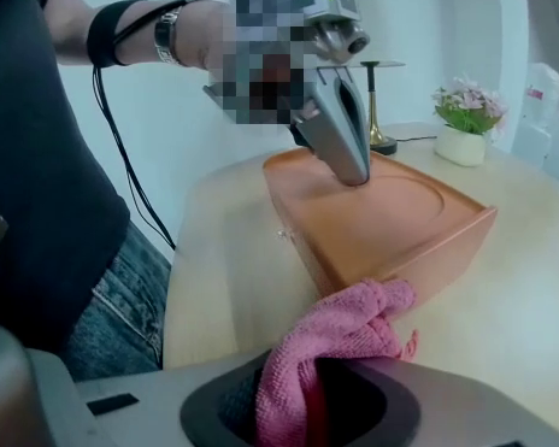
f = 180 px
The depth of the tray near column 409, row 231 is 102 millimeters.
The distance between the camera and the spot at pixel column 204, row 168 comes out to 602 millimeters.
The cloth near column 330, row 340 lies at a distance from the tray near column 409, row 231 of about 88 millimeters.
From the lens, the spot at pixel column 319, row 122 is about 130 millimeters away.
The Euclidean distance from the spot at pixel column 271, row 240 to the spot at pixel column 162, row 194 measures 547 millimeters.
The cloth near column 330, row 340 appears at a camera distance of 65 millimeters.
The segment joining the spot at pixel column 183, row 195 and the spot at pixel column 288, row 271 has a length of 570 millimeters.
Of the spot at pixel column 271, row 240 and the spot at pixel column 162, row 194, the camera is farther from the spot at pixel column 162, row 194.
